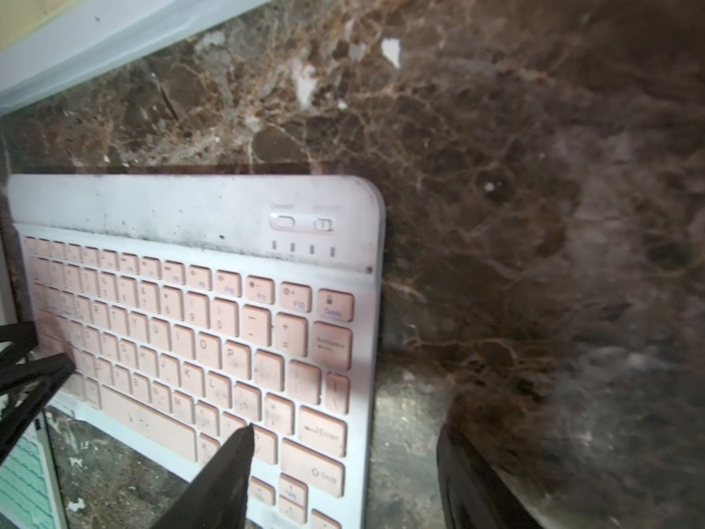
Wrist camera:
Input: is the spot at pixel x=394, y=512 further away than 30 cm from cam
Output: No
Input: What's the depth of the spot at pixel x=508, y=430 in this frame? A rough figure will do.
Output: 9 cm
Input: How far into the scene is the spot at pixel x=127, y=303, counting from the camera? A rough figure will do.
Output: 15 cm
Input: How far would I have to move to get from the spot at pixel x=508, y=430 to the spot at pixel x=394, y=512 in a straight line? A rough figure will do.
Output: 6 cm
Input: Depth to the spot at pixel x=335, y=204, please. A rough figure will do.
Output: 10 cm
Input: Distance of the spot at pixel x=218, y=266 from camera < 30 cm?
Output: Yes
